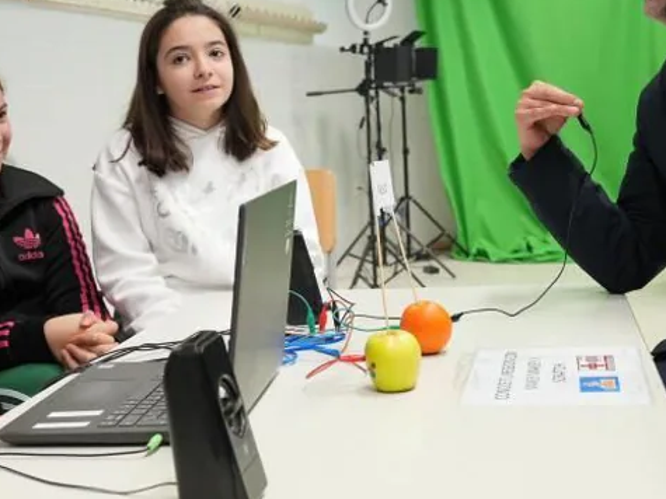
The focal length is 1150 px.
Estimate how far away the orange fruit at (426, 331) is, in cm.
163.8
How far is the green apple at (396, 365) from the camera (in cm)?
146.8
